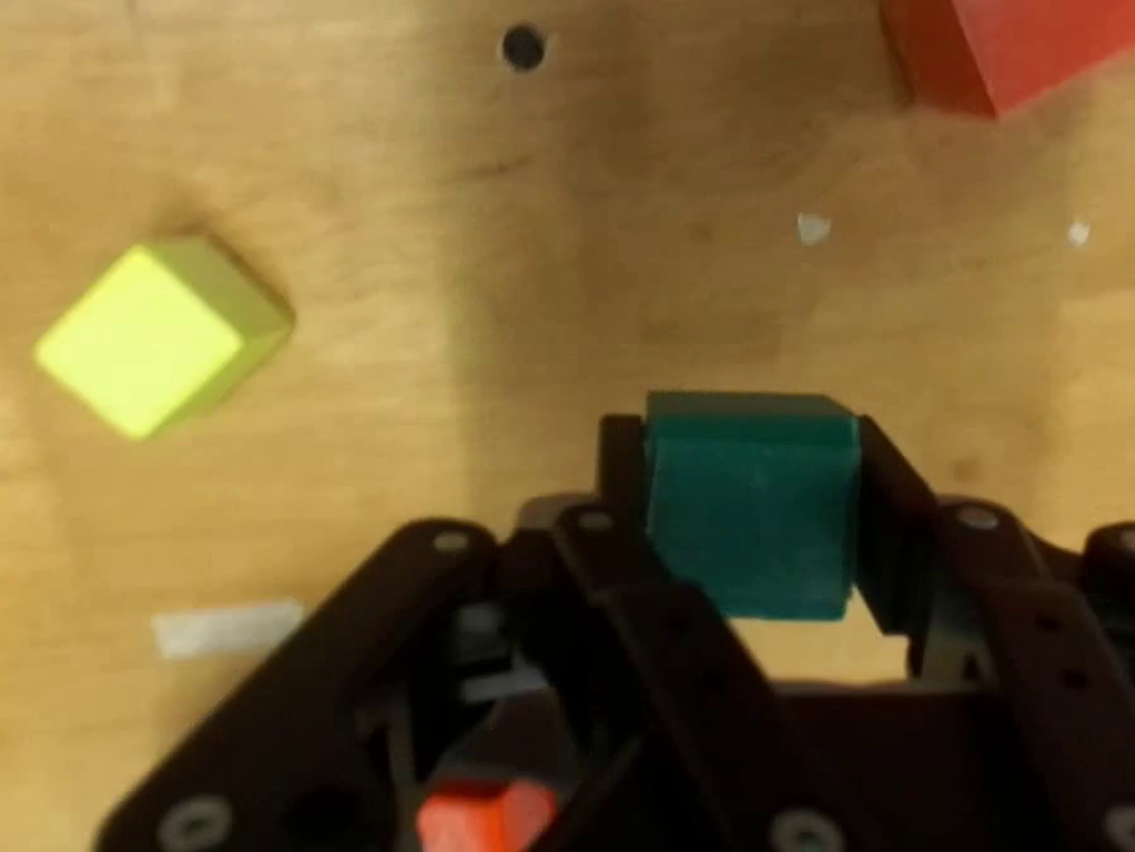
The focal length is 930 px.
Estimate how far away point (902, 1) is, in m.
0.187
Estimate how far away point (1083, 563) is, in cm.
12.3
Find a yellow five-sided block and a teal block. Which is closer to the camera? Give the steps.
Yellow five-sided block: pixel (174, 326), depth ≈ 18.8 cm
Teal block: pixel (749, 453), depth ≈ 14.3 cm
Comparison: 14.3 < 18.8
Closer: teal block
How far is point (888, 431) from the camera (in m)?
0.235
